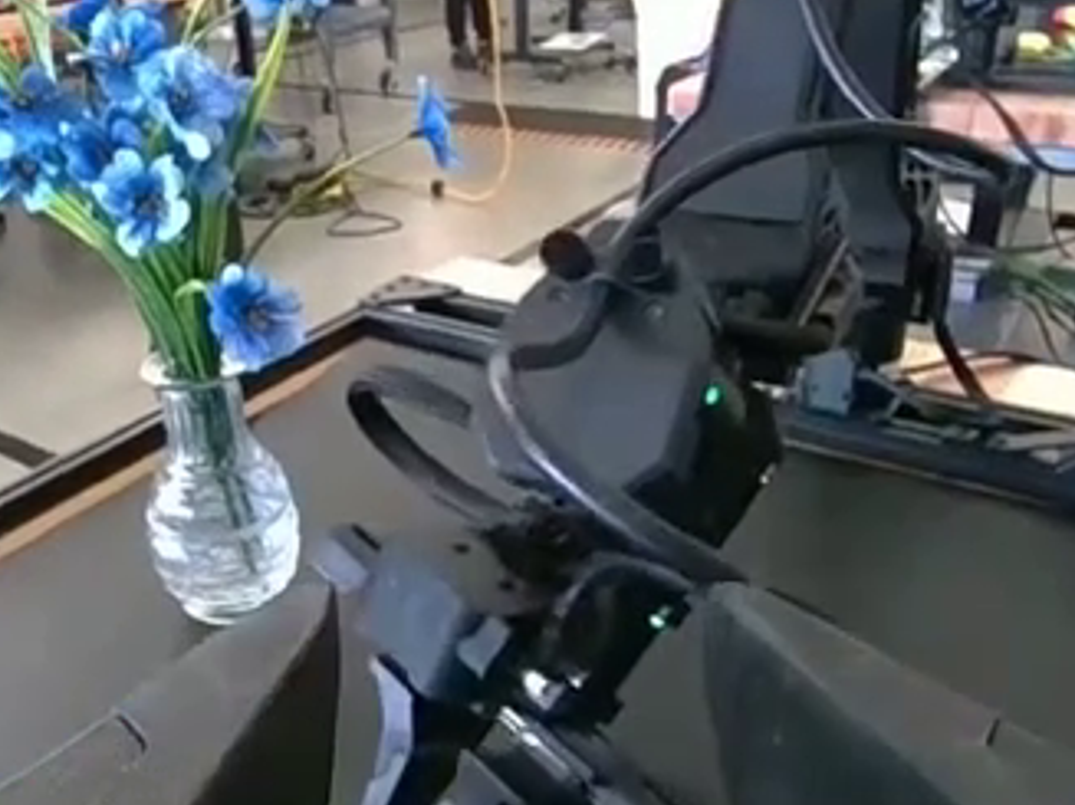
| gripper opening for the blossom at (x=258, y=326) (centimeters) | 2.9 |
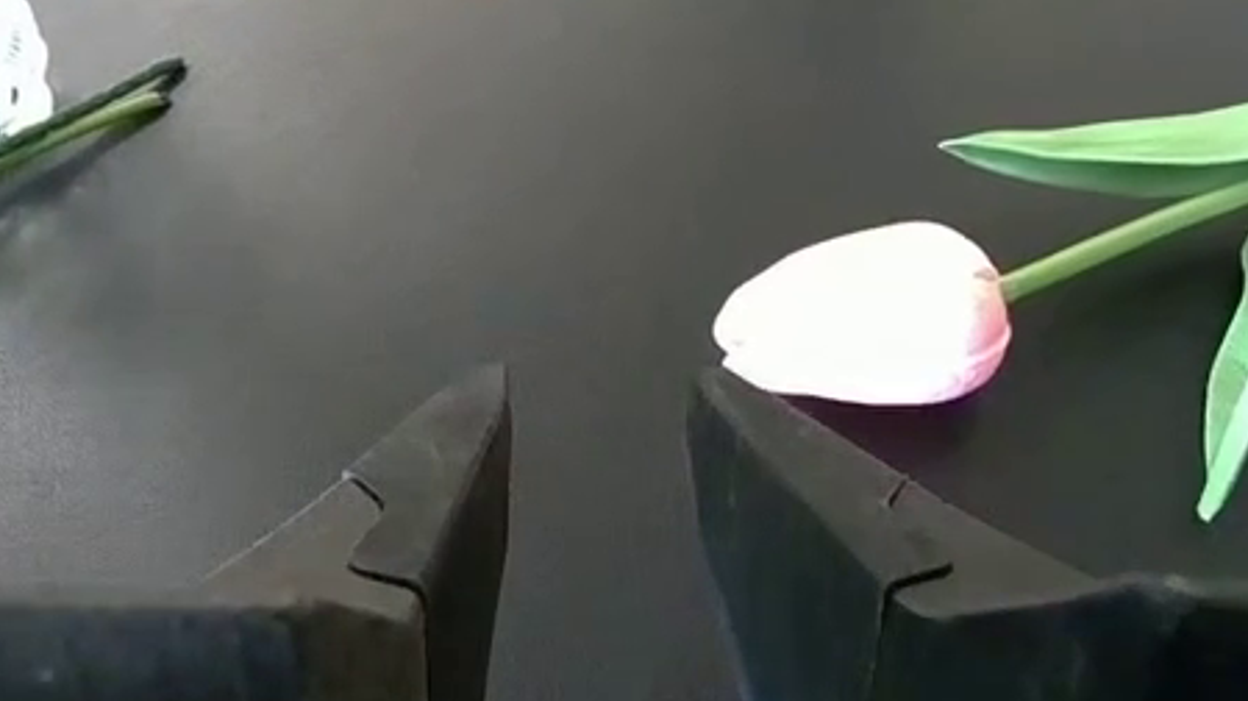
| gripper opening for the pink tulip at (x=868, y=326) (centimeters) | 2.9 |
